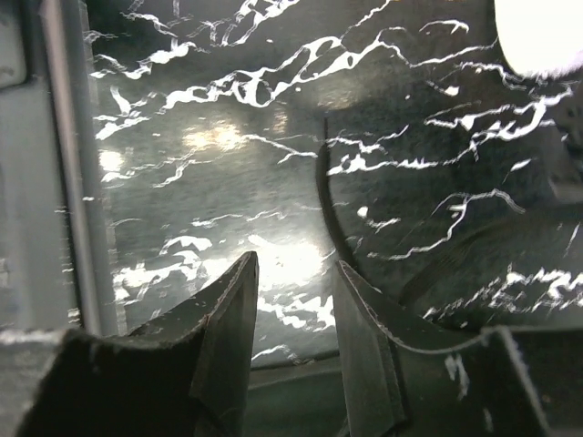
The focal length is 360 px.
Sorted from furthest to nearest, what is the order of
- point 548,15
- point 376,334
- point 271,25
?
point 271,25
point 548,15
point 376,334

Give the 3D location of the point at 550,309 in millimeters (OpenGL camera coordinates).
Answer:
(150, -51, -207)

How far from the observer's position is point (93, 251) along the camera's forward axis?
0.287m

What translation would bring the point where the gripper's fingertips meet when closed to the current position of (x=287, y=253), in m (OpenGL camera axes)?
(-0.004, -0.002, -0.095)

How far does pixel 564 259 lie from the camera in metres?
0.204

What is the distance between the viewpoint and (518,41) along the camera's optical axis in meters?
0.186

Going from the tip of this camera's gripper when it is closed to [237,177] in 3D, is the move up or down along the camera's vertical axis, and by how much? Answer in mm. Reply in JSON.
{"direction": "up", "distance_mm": 51}

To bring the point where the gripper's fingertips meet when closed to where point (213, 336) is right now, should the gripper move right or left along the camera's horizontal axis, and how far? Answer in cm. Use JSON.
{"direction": "left", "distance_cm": 1.7}

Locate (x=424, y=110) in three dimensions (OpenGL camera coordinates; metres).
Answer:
(0.080, 0.069, -0.219)

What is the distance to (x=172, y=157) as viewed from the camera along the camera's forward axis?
26.3cm

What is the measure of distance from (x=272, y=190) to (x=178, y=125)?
0.088 m

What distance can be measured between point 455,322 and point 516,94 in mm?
141

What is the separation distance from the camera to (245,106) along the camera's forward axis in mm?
247

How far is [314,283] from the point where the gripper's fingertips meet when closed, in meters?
0.095

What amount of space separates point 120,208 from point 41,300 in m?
0.110

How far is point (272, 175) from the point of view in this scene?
0.802 ft

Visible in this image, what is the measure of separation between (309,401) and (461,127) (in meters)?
0.185

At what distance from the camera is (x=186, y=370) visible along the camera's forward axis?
0.061 metres

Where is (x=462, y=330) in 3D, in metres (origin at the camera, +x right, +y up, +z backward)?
(0.103, -0.067, -0.219)

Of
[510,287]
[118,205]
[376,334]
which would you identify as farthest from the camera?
[118,205]

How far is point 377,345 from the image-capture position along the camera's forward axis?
7.0 centimetres

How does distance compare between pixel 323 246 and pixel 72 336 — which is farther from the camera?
pixel 323 246

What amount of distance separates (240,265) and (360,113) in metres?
0.142

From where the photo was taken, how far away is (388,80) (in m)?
0.223

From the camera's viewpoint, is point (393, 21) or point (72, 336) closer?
point (72, 336)

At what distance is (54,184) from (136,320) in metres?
0.131

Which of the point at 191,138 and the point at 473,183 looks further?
the point at 191,138
